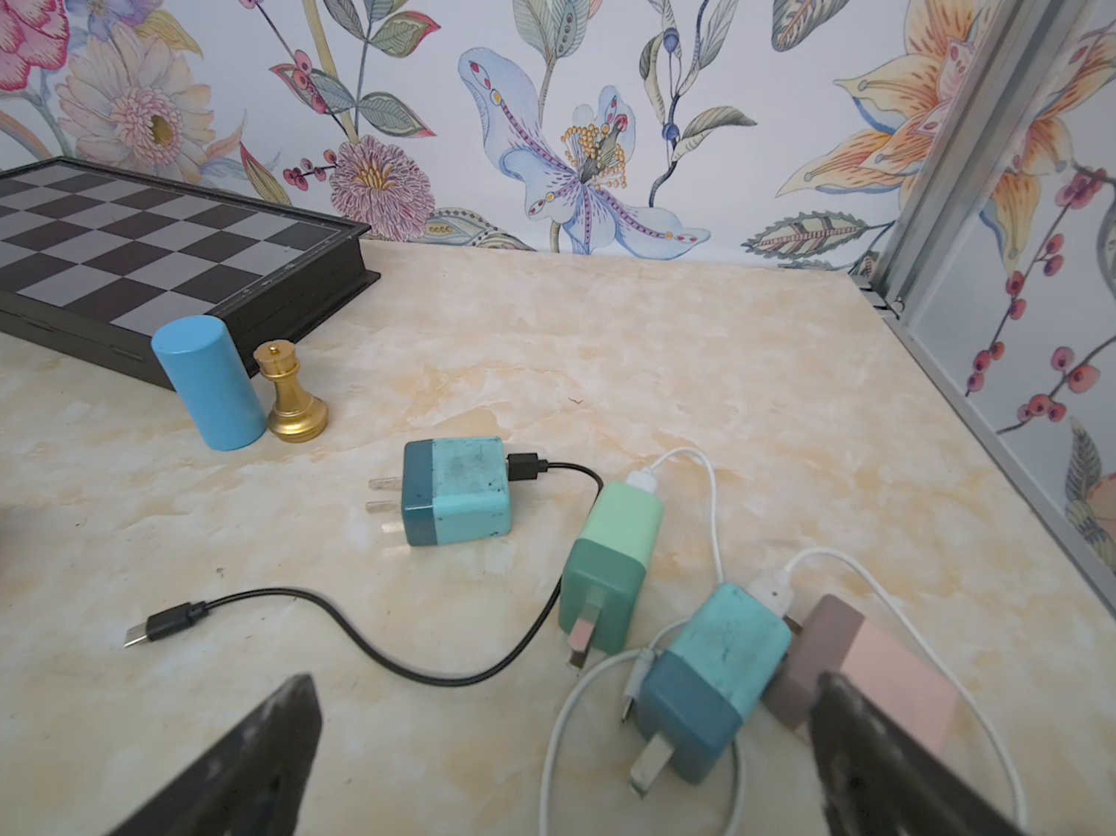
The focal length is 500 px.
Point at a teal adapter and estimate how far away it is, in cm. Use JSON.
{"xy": [705, 683], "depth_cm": 14.3}
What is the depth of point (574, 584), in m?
0.172
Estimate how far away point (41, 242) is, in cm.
32.4
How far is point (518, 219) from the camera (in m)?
0.454
